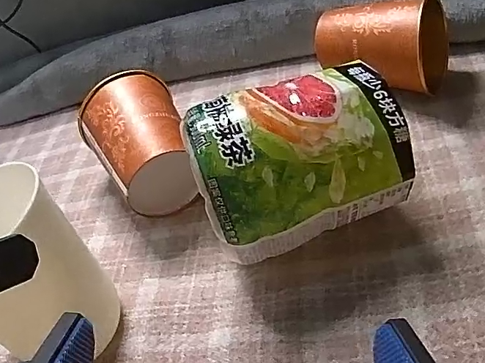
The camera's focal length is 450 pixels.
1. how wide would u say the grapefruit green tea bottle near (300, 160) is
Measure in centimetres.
9.4cm
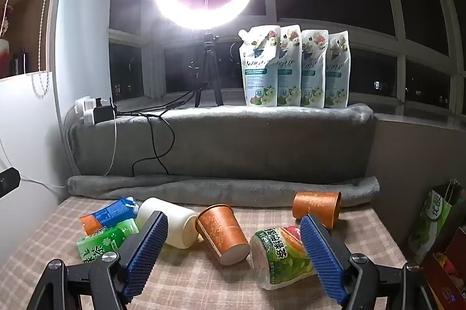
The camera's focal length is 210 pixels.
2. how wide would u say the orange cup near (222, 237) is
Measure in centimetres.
5.3cm
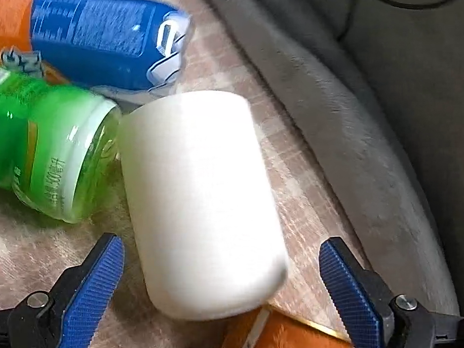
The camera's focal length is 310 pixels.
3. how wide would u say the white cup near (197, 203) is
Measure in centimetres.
6.5cm
